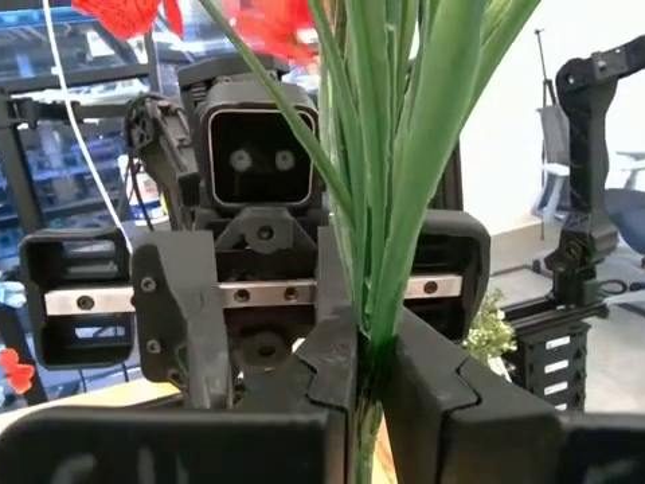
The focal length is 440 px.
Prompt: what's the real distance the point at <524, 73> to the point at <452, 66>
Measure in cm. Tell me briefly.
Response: I'd say 327.4 cm.

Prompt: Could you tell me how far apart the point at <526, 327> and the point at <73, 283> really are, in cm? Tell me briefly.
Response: Estimated: 69.2 cm.

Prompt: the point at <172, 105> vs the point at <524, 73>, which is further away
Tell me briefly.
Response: Probably the point at <524, 73>.

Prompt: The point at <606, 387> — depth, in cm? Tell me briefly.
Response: About 182.8 cm.

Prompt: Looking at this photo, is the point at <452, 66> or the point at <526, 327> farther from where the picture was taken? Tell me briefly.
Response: That's the point at <526, 327>.

